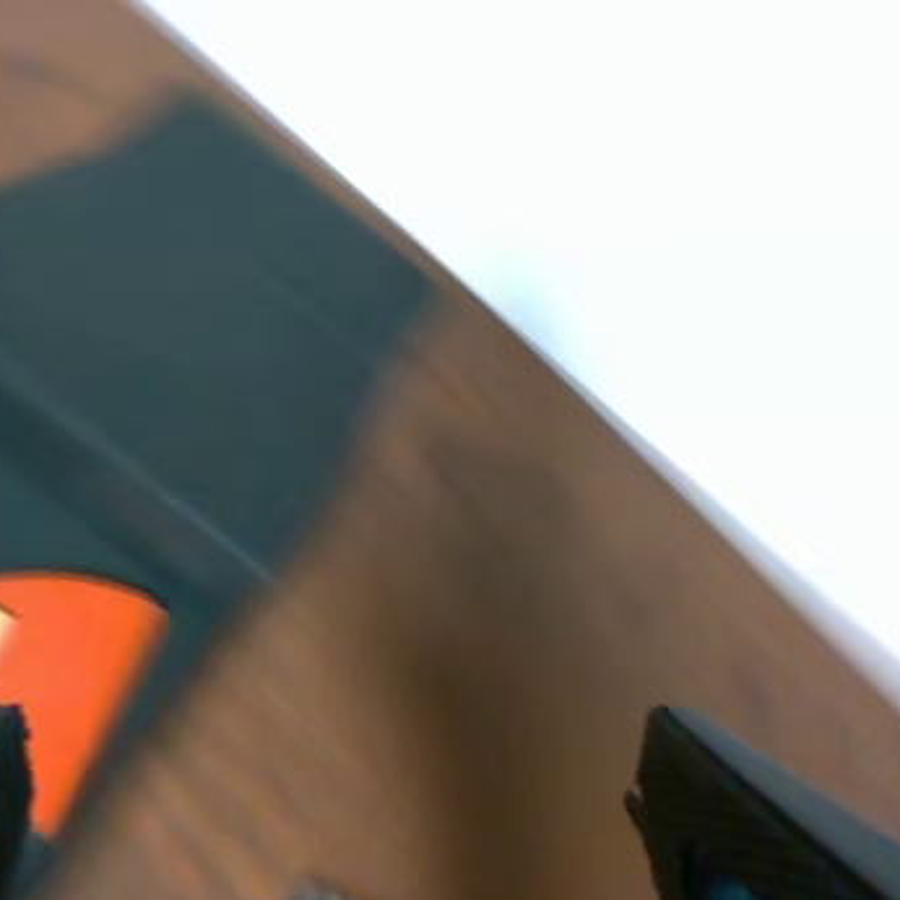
Q: Need the left-right offset of the wood-handled orange scraper at (37, 641) wrt the fingertips.
A: 124 mm to the left
Q: What's the approach distance from the fingertips to the wood-handled orange scraper at (37, 641)?
A: around 219 mm
